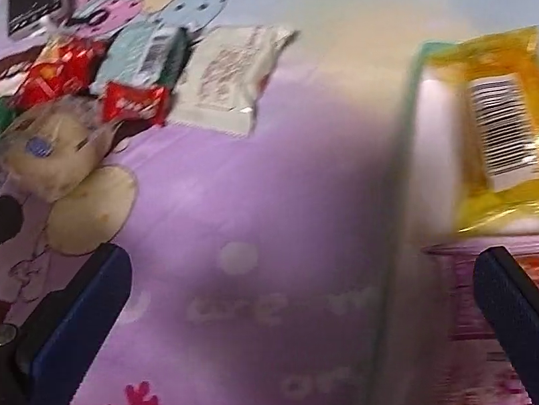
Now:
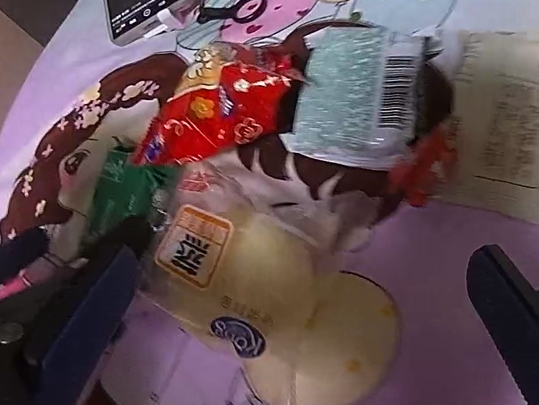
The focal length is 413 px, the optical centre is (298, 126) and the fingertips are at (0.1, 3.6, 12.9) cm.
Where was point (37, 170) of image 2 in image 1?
out of view
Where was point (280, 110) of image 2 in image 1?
[90, 71]
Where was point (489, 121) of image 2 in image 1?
[206, 71]
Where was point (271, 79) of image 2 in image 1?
[85, 51]
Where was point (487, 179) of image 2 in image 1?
[201, 106]
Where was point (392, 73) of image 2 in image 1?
[154, 44]
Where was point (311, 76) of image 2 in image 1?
[111, 49]
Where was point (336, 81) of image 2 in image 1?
[124, 51]
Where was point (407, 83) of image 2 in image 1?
[160, 49]
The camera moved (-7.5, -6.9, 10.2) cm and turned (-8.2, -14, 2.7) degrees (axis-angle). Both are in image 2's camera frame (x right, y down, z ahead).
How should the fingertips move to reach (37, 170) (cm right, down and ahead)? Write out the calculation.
Same point in image 1: out of view, so can't triangulate
Depth by eye ~ 26.6 cm
Right of the camera ~ -19.8 cm
Down from the camera ~ 3.3 cm
Offset = (right, down, depth) - fingertips = (-19.8, 3.3, 26.6) - (0.1, 3.6, 12.9) = (-19.9, -0.3, 13.7) cm
Would closing now pinch that exact spot? no
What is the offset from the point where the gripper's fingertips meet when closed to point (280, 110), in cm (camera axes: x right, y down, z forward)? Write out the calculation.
Same point in image 1: (90, 71)
Lens distortion: too large to triangulate
Depth by eye ~ 17.8 cm
Right of the camera = (x - centre x) * depth / focal length = (280 - 298) * 17.8 / 413 = -0.8 cm
Down from the camera = (y - centre y) * depth / focal length = (110 - 126) * 17.8 / 413 = -0.7 cm
Offset = (right, down, depth) - fingertips = (-0.8, -0.7, 17.8) - (0.1, 3.6, 12.9) = (-0.9, -4.3, 4.9) cm
Would closing now pinch that exact spot? no
